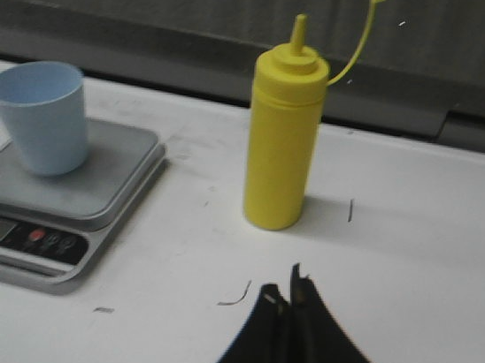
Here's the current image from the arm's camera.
The bottle at (x=292, y=73) and the scale at (x=59, y=220): which one is nearer to the camera? -> The bottle is closer to the camera.
From this photo, how wide is the bottle at (x=292, y=73)? Answer in cm. -> Roughly 5.3cm.
